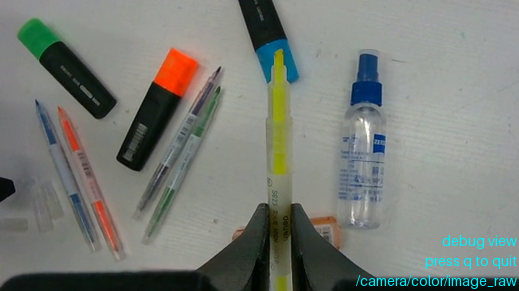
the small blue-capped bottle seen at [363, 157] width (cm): 3.2
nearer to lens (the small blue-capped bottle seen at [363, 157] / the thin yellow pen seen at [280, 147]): thin yellow pen
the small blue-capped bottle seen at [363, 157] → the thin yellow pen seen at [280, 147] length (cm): 13.7
